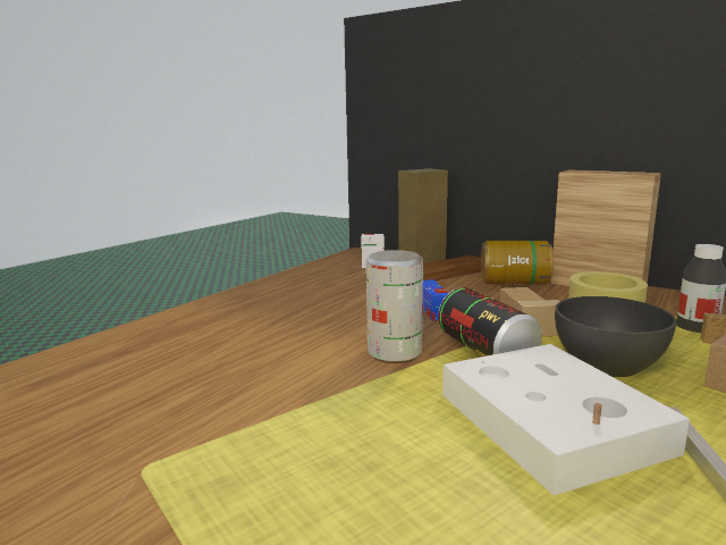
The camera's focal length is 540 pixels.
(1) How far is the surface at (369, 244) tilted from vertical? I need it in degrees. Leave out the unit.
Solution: 0
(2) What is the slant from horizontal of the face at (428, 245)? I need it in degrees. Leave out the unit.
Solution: 90
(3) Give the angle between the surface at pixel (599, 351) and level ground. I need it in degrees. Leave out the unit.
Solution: 73
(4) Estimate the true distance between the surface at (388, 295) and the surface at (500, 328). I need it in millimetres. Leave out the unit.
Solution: 127
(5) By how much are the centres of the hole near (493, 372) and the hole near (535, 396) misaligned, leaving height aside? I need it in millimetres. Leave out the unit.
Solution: 55
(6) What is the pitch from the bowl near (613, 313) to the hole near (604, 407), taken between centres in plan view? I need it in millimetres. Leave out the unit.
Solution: 171
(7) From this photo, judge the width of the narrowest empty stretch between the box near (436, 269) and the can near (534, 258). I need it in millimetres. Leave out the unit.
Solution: 30
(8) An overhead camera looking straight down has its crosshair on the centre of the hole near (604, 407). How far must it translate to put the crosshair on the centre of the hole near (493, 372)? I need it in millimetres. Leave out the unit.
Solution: 103
